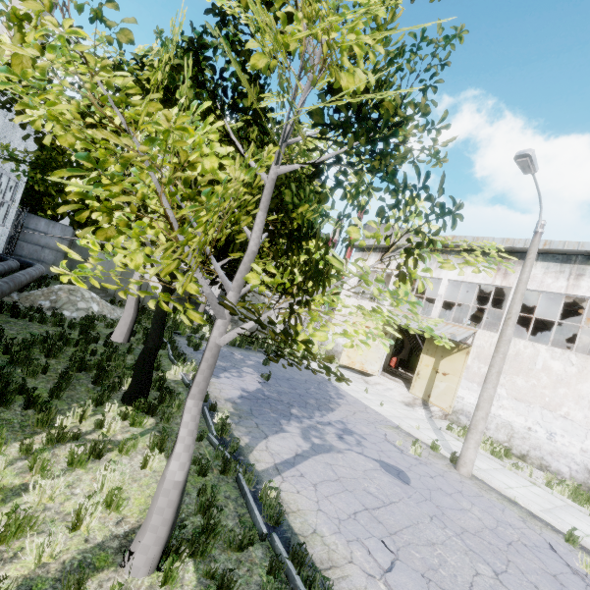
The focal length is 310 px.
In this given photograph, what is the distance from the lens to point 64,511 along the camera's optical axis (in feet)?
14.4

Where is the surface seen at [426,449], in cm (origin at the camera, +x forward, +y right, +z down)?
(1188, 493, 578)

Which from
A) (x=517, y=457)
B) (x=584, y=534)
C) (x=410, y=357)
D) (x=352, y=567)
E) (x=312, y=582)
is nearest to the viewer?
(x=312, y=582)

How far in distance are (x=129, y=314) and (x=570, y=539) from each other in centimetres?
1551

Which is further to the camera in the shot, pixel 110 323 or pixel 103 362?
pixel 110 323

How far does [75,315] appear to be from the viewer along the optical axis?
45.9 feet

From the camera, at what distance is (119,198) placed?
263 centimetres

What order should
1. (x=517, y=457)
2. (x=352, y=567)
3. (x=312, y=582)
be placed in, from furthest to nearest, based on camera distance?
(x=517, y=457) → (x=352, y=567) → (x=312, y=582)

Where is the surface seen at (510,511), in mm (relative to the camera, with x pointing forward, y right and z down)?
(8984, 6101, 6132)

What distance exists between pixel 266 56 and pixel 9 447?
7043mm

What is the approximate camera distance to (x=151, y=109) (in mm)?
2639

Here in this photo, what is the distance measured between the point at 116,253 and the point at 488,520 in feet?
33.9

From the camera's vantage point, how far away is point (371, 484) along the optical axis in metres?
7.93

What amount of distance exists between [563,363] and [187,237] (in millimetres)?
17700

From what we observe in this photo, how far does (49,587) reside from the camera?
11.3 feet

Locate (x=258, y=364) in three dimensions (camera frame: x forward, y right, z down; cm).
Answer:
(1625, -189, 360)

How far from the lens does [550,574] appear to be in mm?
6670

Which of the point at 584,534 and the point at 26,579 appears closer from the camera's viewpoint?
the point at 26,579

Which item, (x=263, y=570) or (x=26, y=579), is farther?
(x=263, y=570)

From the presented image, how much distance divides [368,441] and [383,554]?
527 centimetres

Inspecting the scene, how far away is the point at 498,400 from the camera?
15965 mm

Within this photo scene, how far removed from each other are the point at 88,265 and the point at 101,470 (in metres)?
4.25

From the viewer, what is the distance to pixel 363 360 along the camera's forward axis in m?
22.4
